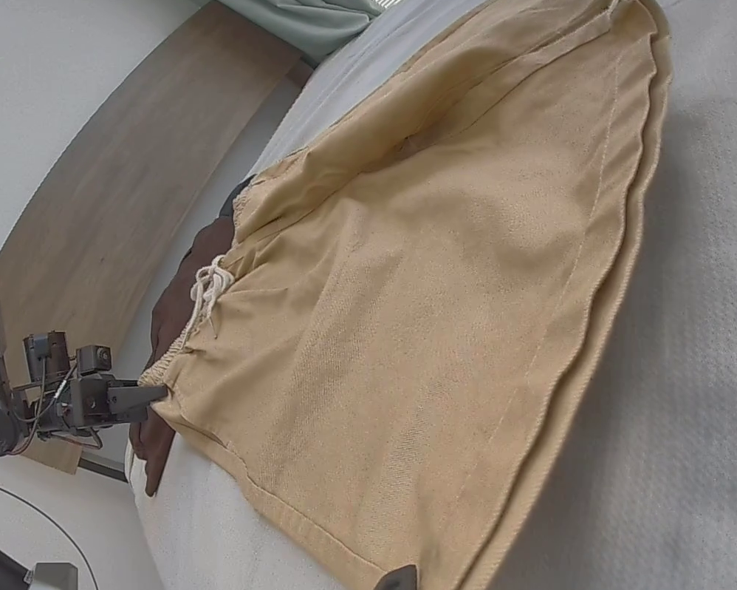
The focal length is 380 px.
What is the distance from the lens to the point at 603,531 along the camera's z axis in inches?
2.83

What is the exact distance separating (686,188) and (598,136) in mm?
44

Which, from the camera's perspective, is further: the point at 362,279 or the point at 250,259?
the point at 250,259

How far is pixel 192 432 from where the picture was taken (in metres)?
0.313

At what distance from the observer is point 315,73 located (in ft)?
4.154

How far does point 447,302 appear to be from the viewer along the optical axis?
156 millimetres

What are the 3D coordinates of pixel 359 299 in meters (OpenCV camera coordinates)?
(-0.005, 0.002, 0.204)

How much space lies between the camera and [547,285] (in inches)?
4.72

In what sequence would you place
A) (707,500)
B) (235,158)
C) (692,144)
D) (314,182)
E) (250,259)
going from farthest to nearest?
(235,158) > (250,259) > (314,182) > (692,144) > (707,500)

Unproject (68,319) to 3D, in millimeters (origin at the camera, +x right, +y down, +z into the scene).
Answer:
(-743, 28, 833)

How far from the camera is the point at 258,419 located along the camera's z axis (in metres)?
0.228

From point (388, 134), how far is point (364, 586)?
0.820 ft

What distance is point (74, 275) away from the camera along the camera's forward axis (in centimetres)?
86.2

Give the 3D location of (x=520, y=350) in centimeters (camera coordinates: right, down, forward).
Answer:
(4.9, 1.7, 11.6)

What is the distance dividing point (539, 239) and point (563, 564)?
105 mm

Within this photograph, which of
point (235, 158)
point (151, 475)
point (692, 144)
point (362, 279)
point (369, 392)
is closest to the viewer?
point (692, 144)

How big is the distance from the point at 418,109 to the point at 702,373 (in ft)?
0.686

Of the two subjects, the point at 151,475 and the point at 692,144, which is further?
the point at 151,475

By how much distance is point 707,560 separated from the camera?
0.050 meters

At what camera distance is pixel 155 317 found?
611 millimetres

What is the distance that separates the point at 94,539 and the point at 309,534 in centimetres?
109.3

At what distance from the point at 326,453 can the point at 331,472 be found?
0.034ft

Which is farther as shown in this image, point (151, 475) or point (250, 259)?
point (151, 475)
